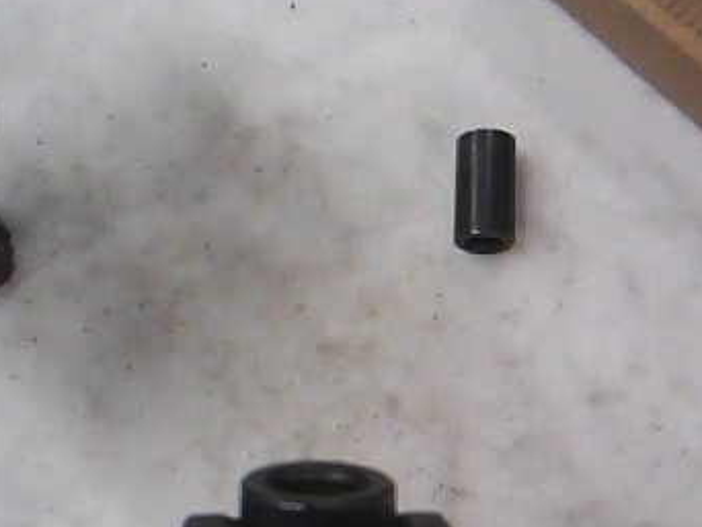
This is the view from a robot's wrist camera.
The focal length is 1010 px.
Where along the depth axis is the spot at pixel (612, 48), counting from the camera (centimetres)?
31.4 centimetres.
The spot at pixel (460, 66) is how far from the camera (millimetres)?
326 millimetres.
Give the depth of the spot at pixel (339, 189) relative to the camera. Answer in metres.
0.321 metres.
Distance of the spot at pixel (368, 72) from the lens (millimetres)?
333 millimetres.
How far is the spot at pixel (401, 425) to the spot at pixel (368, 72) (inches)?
4.6 inches.
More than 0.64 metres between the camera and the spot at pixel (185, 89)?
No.
